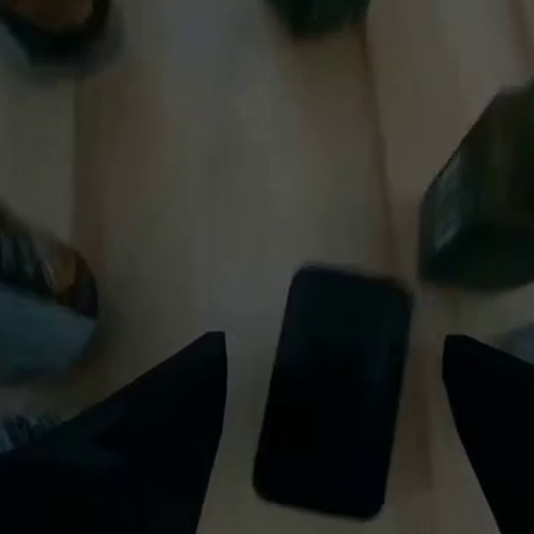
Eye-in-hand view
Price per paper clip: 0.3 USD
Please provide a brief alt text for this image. Dim overhead view of assorted objects on wood
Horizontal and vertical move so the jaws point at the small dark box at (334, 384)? left: 0.2 centimetres, then down: 0.9 centimetres
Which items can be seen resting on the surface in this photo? A black, phone-like rectangular object, a dark green box-shaped item and several blurred, partly visible objects can be seen.
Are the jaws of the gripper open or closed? Open
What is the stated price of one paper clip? The stated price of one paper clip is 0.3 USD.
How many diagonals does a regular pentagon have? A regular pentagon has five diagonals.
